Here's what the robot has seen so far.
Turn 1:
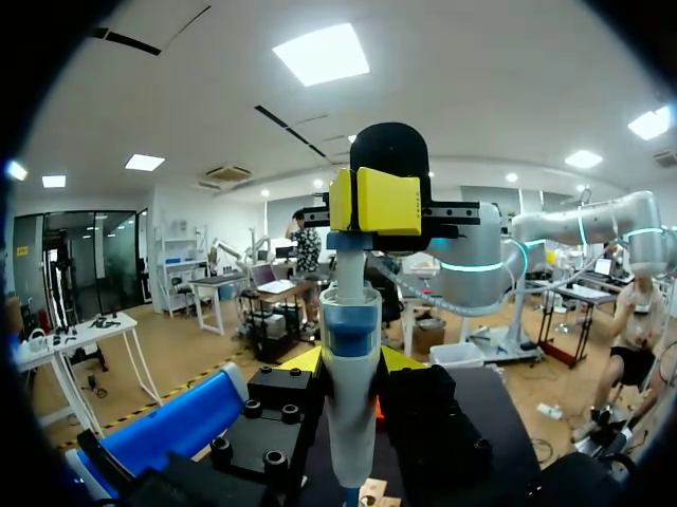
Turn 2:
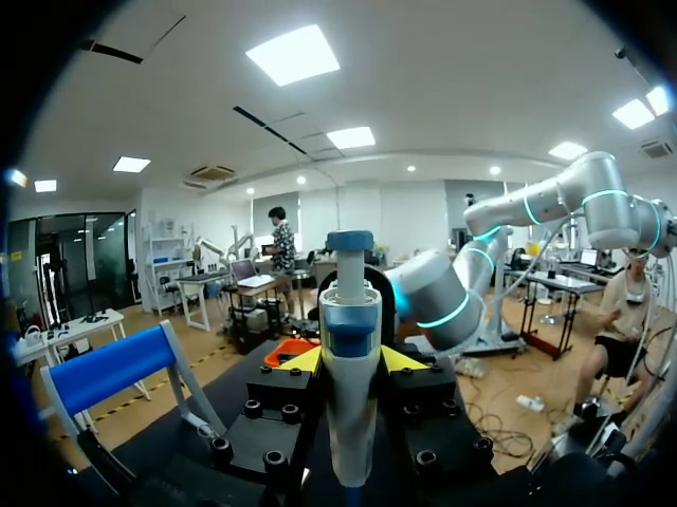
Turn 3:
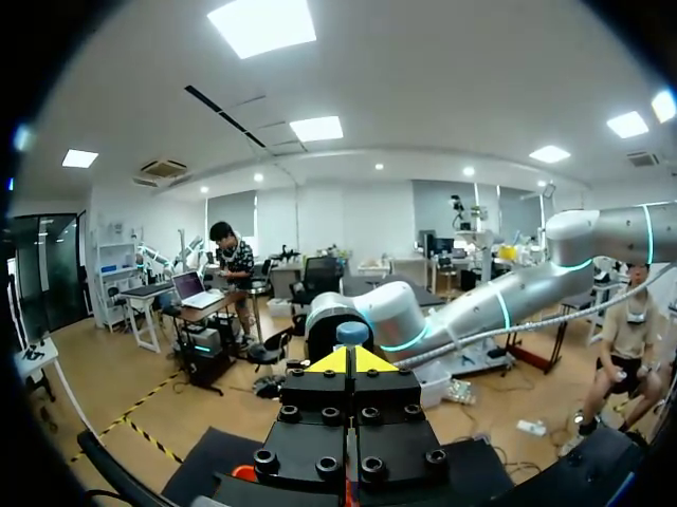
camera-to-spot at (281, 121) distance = 2.18m.
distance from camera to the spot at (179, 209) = 4.27m.
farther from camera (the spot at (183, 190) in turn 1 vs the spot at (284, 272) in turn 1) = The spot at (284, 272) in turn 1.
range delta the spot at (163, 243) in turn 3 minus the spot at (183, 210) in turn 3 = -0.66m.
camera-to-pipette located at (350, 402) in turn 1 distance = 0.09m.
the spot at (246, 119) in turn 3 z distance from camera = 1.96m.
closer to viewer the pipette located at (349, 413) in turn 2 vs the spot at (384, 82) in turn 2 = The pipette located at (349, 413) in turn 2.
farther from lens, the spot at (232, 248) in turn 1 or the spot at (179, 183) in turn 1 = The spot at (179, 183) in turn 1.
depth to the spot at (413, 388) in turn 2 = 0.07m.
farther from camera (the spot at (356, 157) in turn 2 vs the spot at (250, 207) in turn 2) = The spot at (250, 207) in turn 2.
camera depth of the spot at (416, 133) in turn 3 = 2.62m.
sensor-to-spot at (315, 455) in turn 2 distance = 0.31m.
